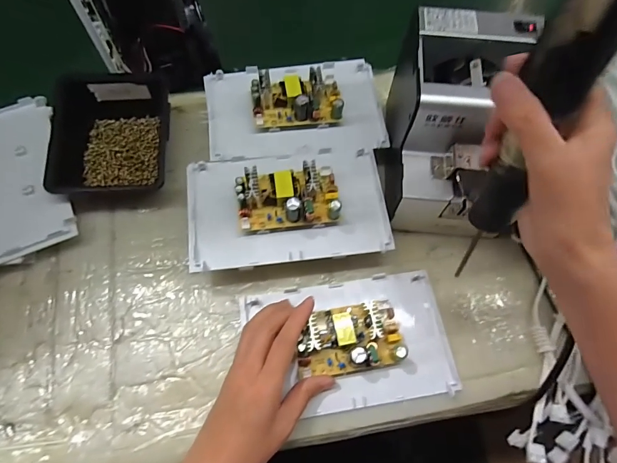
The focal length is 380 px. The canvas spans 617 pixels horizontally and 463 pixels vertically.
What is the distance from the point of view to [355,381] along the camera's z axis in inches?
13.99

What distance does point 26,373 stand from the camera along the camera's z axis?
358mm

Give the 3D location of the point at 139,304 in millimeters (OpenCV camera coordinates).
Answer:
(-172, 74, 384)

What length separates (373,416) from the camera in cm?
34.9

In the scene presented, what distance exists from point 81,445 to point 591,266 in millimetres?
426

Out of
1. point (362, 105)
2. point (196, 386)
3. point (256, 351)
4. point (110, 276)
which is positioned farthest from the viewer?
point (362, 105)

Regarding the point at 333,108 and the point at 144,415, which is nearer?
the point at 144,415

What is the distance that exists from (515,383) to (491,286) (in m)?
0.097

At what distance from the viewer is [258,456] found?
0.968 feet

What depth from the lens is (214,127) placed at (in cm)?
42.1

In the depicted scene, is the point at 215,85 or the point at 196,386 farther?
the point at 215,85

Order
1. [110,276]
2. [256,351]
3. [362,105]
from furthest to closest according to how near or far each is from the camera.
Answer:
[362,105] → [110,276] → [256,351]

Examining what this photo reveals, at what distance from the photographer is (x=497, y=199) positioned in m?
0.300

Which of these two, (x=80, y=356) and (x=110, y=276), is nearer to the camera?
(x=80, y=356)

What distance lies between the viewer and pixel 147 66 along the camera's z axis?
1.647ft

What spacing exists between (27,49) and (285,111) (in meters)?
0.418

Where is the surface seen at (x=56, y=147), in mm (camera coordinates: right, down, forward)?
(-273, -91, 408)

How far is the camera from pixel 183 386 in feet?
1.159

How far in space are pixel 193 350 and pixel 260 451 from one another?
118 mm

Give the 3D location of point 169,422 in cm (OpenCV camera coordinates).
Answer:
(-12.7, 17.4, 34.2)

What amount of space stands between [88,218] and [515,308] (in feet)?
1.545

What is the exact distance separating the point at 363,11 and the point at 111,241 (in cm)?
83.2

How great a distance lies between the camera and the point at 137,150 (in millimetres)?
440
